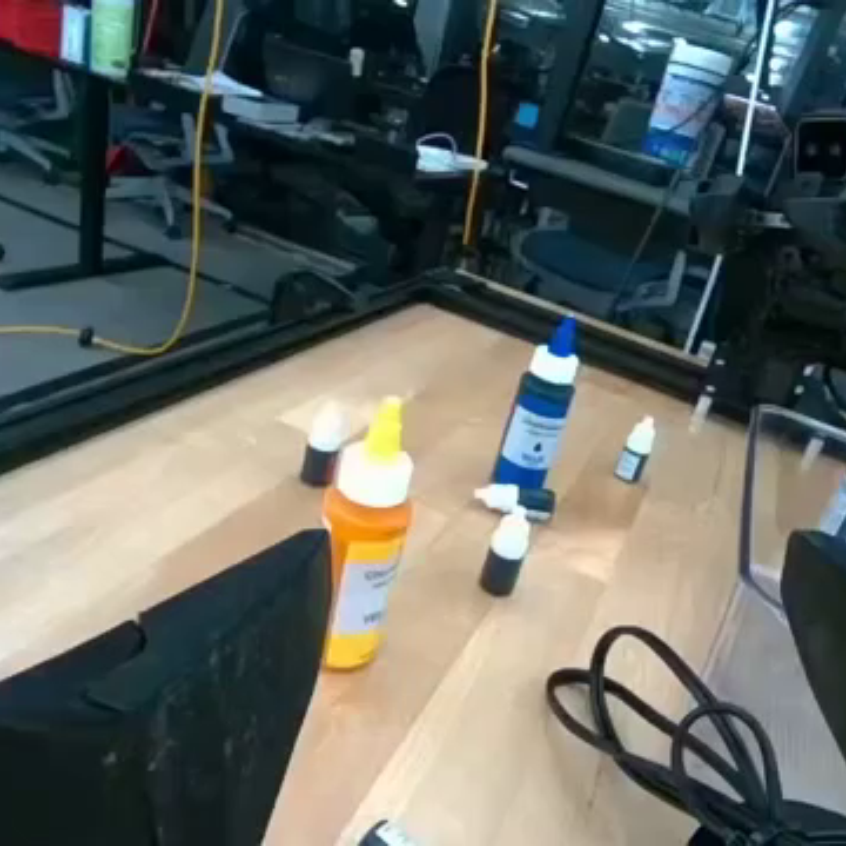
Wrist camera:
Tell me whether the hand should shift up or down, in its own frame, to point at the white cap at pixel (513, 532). Down.
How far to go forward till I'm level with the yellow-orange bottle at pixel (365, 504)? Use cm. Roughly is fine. Around 17 centimetres.
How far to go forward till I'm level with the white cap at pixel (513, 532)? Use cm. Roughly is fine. Around 26 centimetres.
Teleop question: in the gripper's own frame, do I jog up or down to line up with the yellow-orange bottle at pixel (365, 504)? Down.
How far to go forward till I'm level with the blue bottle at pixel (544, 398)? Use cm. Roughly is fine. Around 33 centimetres.
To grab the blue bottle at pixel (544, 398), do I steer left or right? Right.
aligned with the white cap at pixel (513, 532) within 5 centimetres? No.
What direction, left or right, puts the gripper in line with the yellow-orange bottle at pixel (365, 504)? Left.
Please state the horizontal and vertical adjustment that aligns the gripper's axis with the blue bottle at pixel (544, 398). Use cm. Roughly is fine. 3 centimetres right, 8 centimetres down.
